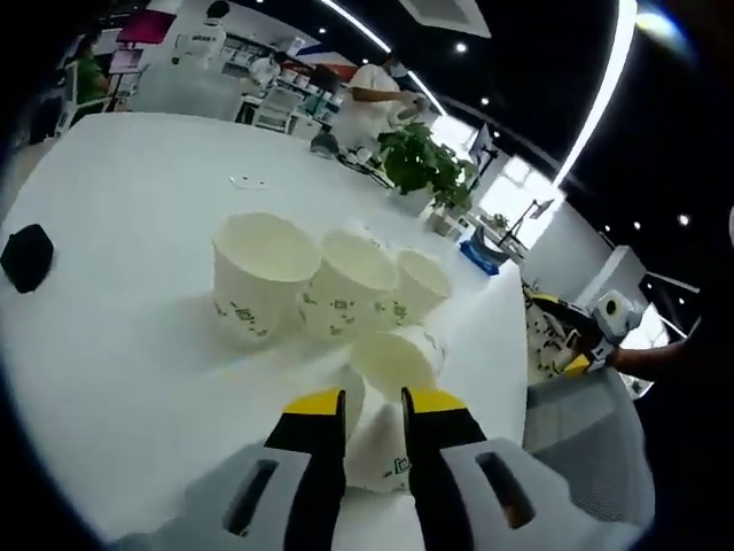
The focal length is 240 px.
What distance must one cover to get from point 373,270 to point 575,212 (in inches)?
222.18

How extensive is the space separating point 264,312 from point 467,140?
5790mm

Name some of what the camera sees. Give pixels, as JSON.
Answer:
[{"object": "tipped cup", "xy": [384, 454]}]

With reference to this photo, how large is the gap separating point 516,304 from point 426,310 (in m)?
0.663

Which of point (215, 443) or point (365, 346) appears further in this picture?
point (365, 346)

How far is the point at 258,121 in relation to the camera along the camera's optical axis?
2.146 m

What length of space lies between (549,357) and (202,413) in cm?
406.9

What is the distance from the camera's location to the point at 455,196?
0.773 m

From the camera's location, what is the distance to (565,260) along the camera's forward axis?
379.7cm

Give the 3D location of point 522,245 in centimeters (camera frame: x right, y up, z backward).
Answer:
(207.6, 42.8, -291.7)

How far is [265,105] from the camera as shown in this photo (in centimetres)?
206.0

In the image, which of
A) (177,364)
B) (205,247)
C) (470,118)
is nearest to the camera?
(177,364)

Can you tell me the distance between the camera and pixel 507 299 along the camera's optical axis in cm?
71.5

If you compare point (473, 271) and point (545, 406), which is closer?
point (545, 406)

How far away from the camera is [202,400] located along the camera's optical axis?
0.121m

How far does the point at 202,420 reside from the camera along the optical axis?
0.110 metres

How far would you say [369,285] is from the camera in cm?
17.4

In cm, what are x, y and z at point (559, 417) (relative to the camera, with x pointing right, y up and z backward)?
(30.0, -22.7, -25.6)
